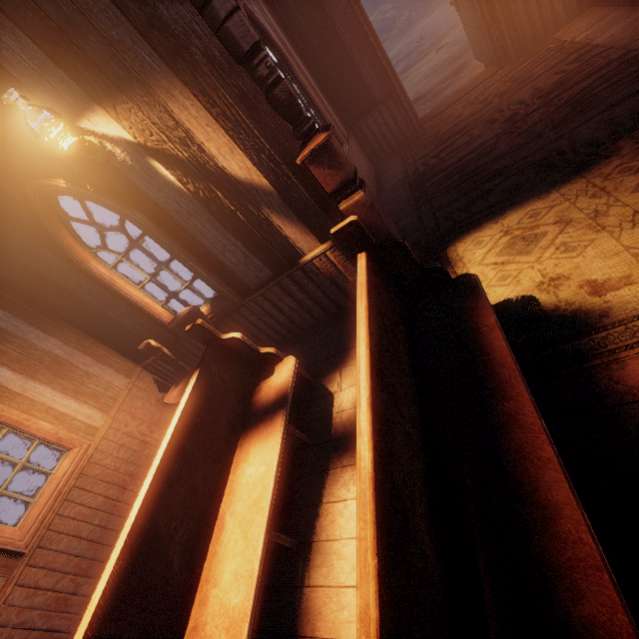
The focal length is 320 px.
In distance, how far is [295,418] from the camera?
10.8 ft

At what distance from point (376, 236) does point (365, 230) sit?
1.18 metres

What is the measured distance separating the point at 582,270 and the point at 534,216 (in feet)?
2.74

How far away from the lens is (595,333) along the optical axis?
195 centimetres

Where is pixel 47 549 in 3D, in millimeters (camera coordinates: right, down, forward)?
(-2987, 2527, 3508)

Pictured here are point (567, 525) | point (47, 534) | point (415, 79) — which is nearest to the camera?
point (567, 525)

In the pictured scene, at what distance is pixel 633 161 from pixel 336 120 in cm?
445

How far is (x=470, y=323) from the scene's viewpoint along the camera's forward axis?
6.50 feet

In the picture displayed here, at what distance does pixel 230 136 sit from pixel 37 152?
1.86m

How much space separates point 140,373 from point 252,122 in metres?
4.18

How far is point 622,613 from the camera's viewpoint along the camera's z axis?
0.97 m

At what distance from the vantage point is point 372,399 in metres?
1.35

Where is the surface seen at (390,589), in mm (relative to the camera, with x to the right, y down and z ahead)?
(211, 799, 946)

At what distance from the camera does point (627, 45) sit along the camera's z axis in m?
3.60

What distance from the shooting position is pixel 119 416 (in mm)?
4605

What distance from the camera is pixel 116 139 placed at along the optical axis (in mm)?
2811

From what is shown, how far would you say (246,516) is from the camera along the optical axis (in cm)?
218

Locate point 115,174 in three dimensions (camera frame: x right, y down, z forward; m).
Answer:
(-1.94, -1.38, 3.03)

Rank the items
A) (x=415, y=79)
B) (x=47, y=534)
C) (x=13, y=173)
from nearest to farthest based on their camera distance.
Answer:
(x=13, y=173)
(x=47, y=534)
(x=415, y=79)

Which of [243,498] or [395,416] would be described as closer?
[395,416]

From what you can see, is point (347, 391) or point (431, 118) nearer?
point (347, 391)

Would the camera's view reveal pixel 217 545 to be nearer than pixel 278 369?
Yes

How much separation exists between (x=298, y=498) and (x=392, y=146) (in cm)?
625
